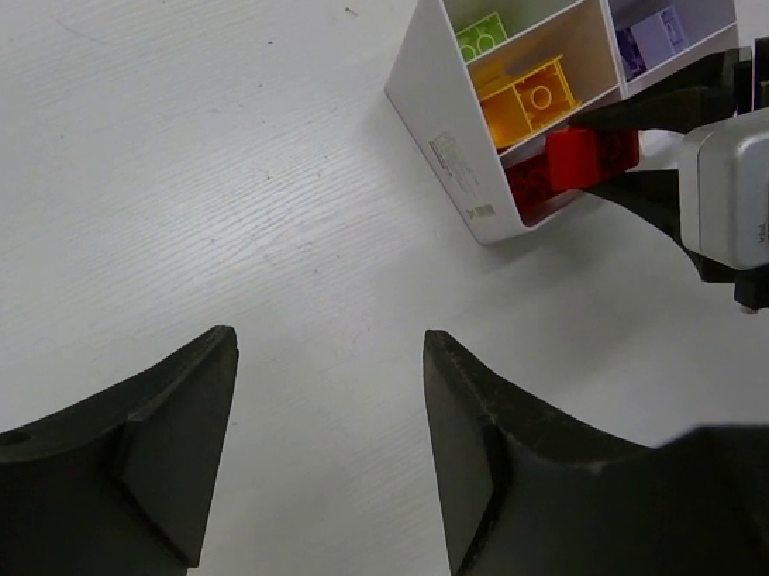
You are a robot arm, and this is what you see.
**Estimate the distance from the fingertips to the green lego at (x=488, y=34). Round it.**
Looks like 0.30 meters.

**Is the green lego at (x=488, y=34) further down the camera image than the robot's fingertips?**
No.

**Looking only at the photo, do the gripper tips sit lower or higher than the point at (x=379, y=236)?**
The gripper tips are lower in the photo.

